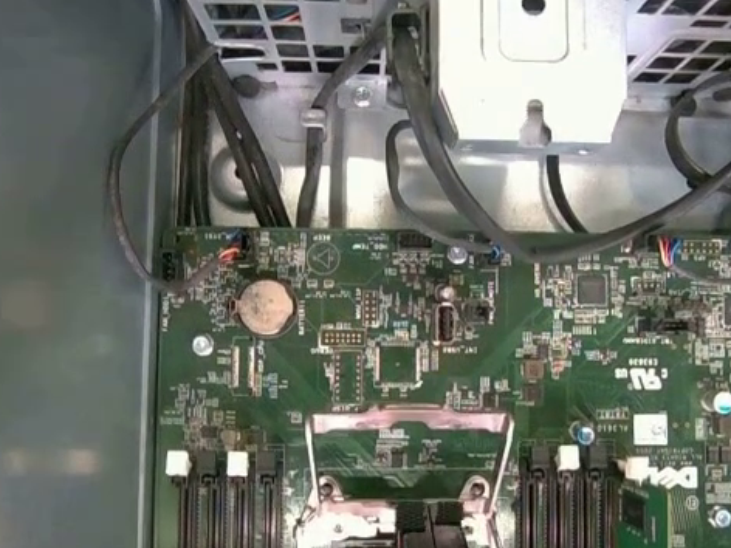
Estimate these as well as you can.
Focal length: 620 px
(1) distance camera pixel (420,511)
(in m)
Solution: 0.149 m
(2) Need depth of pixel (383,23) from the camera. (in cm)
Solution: 20.2 cm
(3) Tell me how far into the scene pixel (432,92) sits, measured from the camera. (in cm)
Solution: 16.3 cm
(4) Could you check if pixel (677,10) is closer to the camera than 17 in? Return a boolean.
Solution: true
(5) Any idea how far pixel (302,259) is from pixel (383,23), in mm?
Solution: 87 mm
